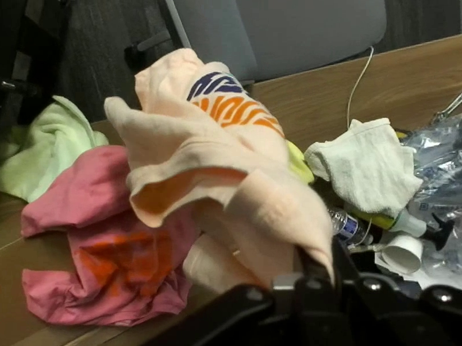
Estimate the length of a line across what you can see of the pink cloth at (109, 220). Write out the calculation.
Actual size ≈ 27.2 cm
Edge pixels: (109, 146), (109, 325)
Apparent size = 325 − 146 = 179 px
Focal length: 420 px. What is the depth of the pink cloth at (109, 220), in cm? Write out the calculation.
Distance = focal length × actual size ÷ apparent size = 420 × 27.2 ÷ 179 = 63.8 cm
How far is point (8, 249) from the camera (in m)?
0.592
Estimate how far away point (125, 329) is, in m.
0.667
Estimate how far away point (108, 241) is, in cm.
58.1
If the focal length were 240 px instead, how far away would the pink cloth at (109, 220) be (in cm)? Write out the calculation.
Distance = focal length × actual size ÷ apparent size = 240 × 27.2 ÷ 179 = 36.5 cm
